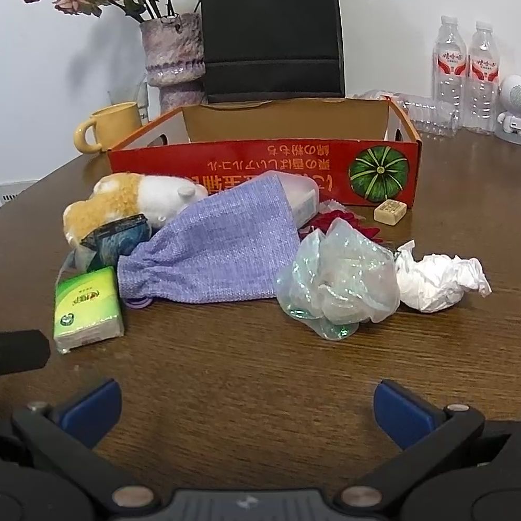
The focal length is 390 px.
Prompt: Tell me the distance from the camera to the black paper bag located at (269, 23). Measure in centimetres. Answer in JSON.
Response: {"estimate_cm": 57.0}

Prompt: Say the depth of the green tissue pack located at (87, 315). Measure in centimetres. Answer in JSON.
Response: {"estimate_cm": 24.9}

Prompt: Which sits in front relative to the camera, the purple cloth pouch located at (226, 247) or the yellow mug located at (116, 122)? Answer in JSON.
Response: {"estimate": "purple cloth pouch"}

Prompt: Check the length of the purple cloth pouch located at (226, 247). Measure in centimetres. Answer in JSON.
Response: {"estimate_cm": 13.6}

